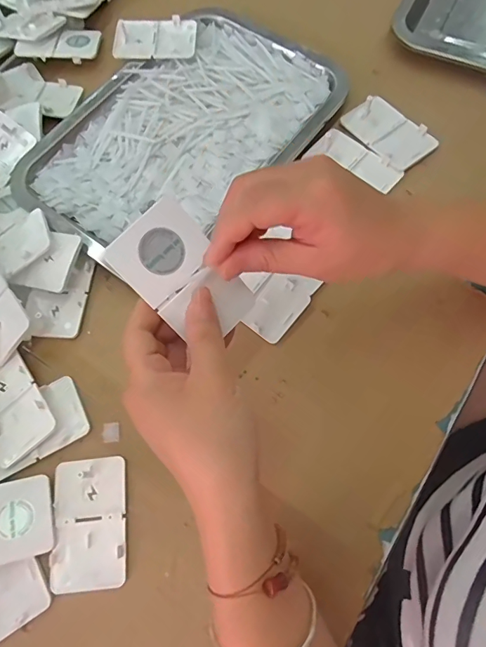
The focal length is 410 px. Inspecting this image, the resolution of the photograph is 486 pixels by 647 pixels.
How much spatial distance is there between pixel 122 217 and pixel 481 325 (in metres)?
0.325

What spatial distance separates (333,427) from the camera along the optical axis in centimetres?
31.7

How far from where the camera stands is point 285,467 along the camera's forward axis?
0.998 ft

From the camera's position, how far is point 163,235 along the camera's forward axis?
234 millimetres

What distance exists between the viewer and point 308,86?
1.369 feet

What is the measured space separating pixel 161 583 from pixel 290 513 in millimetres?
101

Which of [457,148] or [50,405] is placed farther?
[457,148]

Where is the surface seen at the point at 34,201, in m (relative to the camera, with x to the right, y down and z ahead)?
(-0.192, -0.113, 0.380)

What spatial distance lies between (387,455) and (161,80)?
42.1 cm

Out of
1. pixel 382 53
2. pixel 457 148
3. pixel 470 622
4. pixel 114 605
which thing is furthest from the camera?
pixel 382 53

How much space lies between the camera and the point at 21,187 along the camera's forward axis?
1.279ft

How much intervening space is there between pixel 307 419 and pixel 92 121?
36.2 centimetres

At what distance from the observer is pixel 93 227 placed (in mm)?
376

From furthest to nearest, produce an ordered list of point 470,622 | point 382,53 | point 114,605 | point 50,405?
point 382,53 → point 50,405 → point 114,605 → point 470,622

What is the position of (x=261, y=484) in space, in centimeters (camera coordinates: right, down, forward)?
(1.4, 11.8, 29.7)

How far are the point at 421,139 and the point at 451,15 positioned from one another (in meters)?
0.192

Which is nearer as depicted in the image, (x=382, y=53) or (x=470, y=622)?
(x=470, y=622)

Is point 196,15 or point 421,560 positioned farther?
point 196,15

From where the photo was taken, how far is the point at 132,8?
1.676ft

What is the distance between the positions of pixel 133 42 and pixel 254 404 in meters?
0.408

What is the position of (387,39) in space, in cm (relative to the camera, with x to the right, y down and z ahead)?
(15.2, -29.9, 43.5)

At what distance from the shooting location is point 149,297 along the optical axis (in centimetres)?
23.8

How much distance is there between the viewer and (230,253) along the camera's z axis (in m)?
0.228
